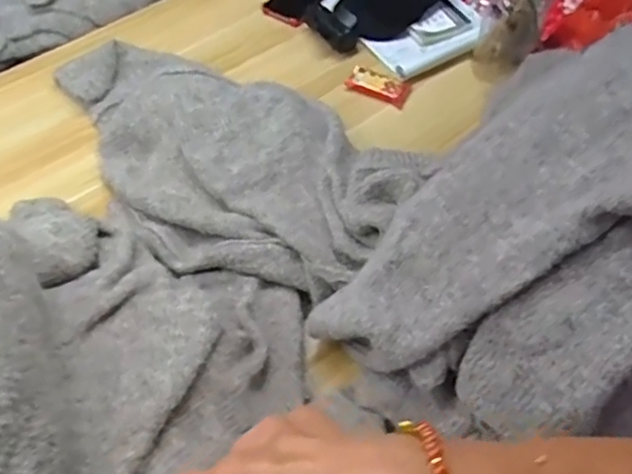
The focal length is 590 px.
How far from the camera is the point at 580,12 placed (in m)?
1.004

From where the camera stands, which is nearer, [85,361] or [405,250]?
[85,361]

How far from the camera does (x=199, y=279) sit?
717 millimetres

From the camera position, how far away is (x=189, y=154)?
2.508ft

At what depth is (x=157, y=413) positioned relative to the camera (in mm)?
466

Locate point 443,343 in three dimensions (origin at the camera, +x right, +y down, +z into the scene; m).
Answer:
(0.122, 0.102, 0.565)

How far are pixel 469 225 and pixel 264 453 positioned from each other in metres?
0.365

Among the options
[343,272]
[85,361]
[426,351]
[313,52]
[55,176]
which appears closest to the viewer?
[85,361]

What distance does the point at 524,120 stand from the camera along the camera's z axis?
0.586m

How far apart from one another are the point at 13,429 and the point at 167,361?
148mm

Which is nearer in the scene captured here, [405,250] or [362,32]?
[405,250]

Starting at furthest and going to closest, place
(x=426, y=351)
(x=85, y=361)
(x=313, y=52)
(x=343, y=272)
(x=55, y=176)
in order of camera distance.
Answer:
(x=313, y=52)
(x=55, y=176)
(x=343, y=272)
(x=426, y=351)
(x=85, y=361)

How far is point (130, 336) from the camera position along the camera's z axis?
53.0cm

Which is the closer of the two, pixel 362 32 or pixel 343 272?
pixel 343 272

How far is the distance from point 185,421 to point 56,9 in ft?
2.594

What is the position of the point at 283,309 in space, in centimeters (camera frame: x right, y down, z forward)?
(-3.7, 8.3, 67.4)

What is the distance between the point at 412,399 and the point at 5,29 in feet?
2.922

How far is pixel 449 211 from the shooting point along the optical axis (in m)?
0.590

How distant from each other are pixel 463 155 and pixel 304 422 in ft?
1.268

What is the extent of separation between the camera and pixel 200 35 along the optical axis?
988mm

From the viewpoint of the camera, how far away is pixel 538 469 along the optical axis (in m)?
0.267

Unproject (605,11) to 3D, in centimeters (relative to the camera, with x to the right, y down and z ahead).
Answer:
(51.7, -40.2, 105.6)

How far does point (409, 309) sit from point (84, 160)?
53.0 cm
